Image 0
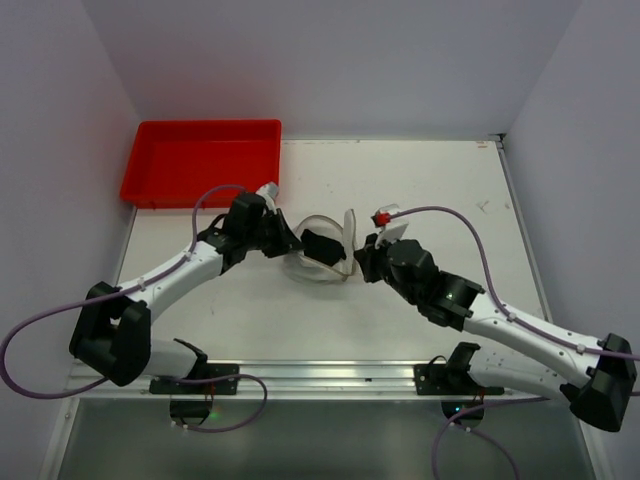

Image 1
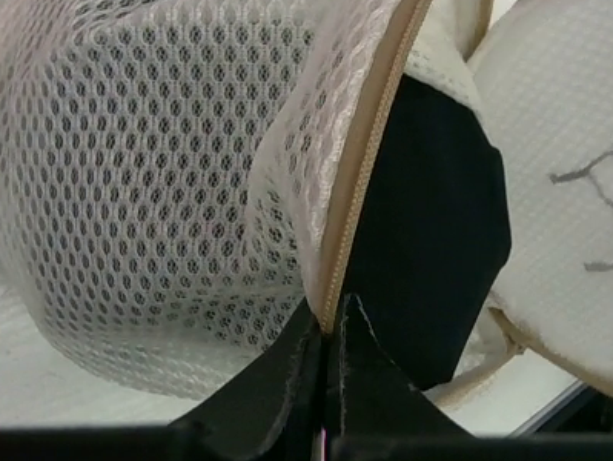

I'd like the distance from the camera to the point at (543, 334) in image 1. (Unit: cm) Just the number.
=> 20.8
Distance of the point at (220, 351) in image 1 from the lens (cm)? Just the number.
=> 16.4
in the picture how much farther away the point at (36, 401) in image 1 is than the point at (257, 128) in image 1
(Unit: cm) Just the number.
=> 9.6
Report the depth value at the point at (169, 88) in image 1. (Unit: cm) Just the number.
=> 14.5
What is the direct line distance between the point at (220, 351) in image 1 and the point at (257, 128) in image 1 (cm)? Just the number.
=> 6.3
